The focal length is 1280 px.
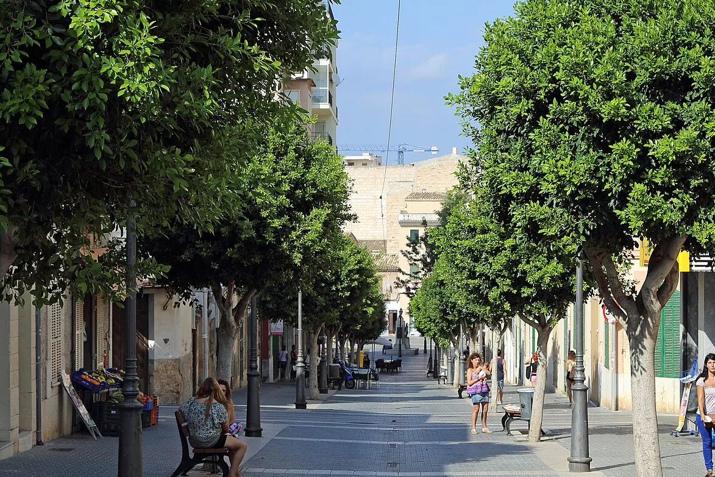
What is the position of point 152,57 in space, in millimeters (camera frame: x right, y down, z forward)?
(-1063, -936, 6654)

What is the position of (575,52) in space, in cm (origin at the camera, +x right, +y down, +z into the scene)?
(205, -175, 1196)

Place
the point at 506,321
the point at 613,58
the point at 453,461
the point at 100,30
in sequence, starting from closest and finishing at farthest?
the point at 100,30 → the point at 613,58 → the point at 453,461 → the point at 506,321

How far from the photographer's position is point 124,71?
644 centimetres

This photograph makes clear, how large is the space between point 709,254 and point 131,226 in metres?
5.70

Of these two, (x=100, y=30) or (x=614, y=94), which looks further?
(x=614, y=94)

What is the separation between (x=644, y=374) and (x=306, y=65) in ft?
20.6

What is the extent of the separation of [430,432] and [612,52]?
1848 cm

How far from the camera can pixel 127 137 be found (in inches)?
275

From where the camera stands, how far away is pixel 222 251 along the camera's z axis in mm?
24128

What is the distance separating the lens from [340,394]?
54.5 meters

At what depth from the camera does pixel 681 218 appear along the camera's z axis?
11720 millimetres

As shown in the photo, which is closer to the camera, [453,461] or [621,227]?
[621,227]

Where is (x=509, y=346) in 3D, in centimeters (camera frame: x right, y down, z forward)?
(924, 652, 7718)

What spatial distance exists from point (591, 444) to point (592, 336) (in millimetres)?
19510

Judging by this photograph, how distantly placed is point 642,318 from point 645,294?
0.29 meters

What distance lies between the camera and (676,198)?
464 inches

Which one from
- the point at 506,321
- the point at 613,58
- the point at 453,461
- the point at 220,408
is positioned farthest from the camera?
the point at 506,321

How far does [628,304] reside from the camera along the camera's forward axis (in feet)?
43.8

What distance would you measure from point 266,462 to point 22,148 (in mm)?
14380

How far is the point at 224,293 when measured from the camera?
26.1 meters

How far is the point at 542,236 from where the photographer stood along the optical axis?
41.3ft

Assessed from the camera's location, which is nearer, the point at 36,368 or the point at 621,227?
the point at 621,227
